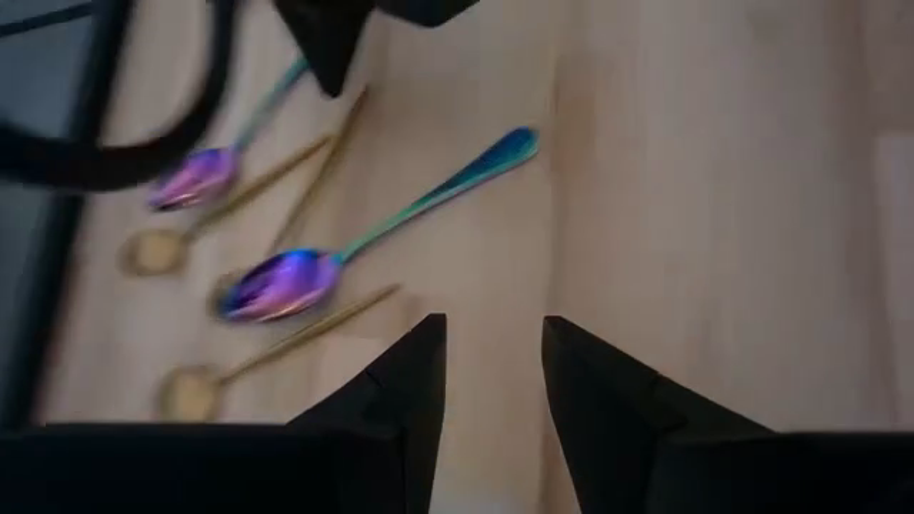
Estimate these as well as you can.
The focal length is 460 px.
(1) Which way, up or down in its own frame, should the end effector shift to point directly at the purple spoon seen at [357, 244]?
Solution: down
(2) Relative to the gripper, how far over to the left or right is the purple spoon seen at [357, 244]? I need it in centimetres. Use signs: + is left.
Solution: 7.3
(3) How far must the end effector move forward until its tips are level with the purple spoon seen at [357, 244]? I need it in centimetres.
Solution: 17.3
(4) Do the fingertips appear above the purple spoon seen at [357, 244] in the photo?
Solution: no
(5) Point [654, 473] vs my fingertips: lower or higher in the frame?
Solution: lower
